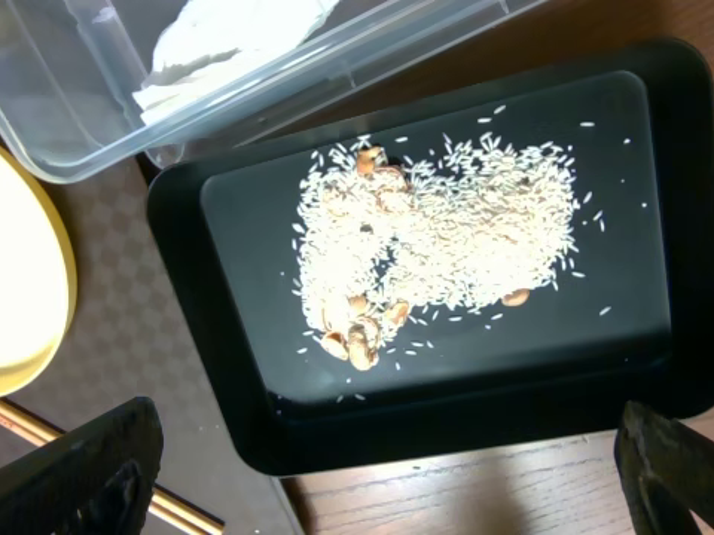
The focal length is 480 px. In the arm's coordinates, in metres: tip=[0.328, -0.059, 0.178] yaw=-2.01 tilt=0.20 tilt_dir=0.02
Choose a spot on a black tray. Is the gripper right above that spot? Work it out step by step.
Black tray: pixel (530, 379)
Where the gripper would land: (413, 246)
Offset right in the image ≈ 0.073 m
Offset up in the image ≈ -0.082 m
Image right, in the arm's axes = (cos(yaw), sin(yaw)) = (cos(-2.01), sin(-2.01)) = (-0.425, -0.905)
Image up, in the arm's axes = (-sin(yaw), cos(yaw)) = (0.905, -0.425)
Move = offset right × image right + offset up × image up = 0.073 × (-0.425, -0.905) + (-0.082) × (0.905, -0.425) = (-0.105, -0.031) m
Target = tip + move = (0.328, -0.059) + (-0.105, -0.031) = (0.223, -0.090) m
Length of the move = √((-0.105)² + (-0.031)²) = 0.109 m
Lined up (within 0.02 m)? 0.109 ≥ 0.02, so no
